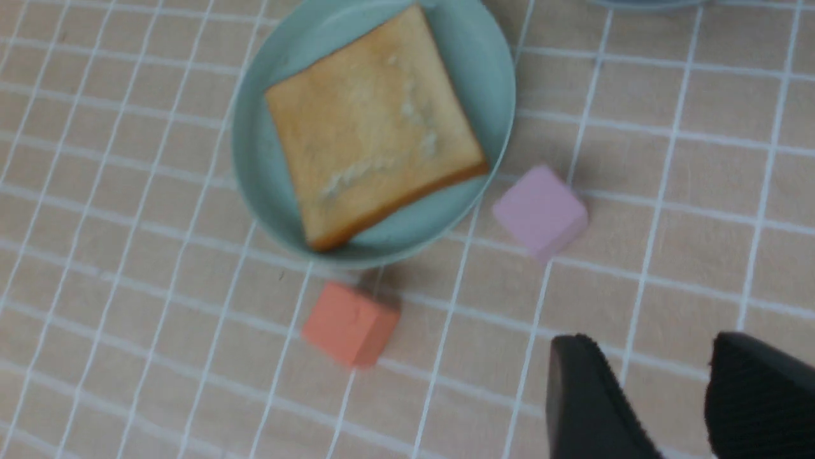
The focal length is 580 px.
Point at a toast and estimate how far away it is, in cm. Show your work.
Location: (380, 142)
Edges: (289, 168), (452, 87)
Apparent span = √((452 − 289)² + (168 − 87)²) = 182 px
Physical span ≈ 11.3 cm
Depth = focal length × physical span / apparent span = 580 × 11.3 / 182 = 36.0 cm
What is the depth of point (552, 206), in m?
0.295
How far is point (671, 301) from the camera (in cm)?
30.0
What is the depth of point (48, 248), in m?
0.437
